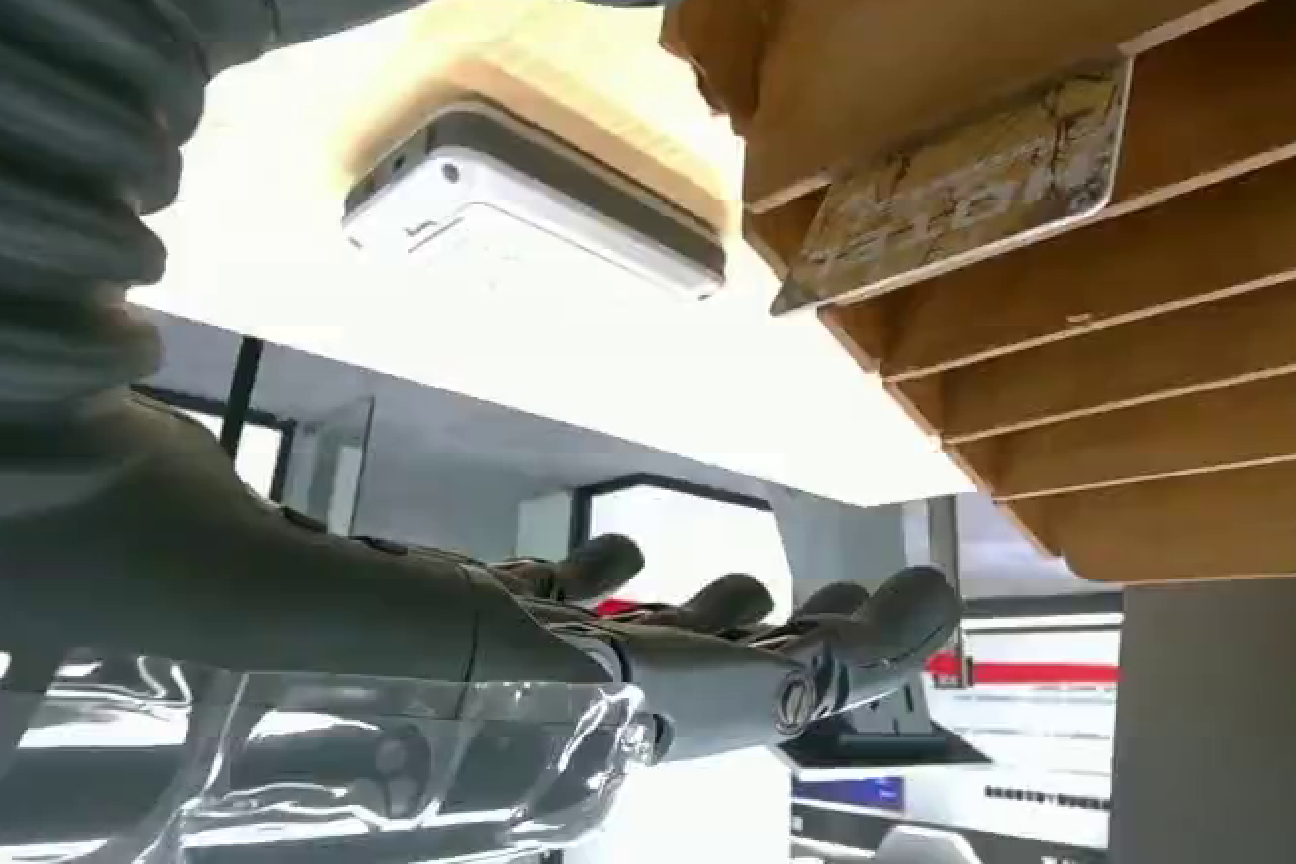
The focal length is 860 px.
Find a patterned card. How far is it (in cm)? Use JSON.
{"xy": [958, 192], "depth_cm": 12.3}
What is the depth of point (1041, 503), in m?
0.223
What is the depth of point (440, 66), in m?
0.247
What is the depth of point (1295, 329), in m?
0.151
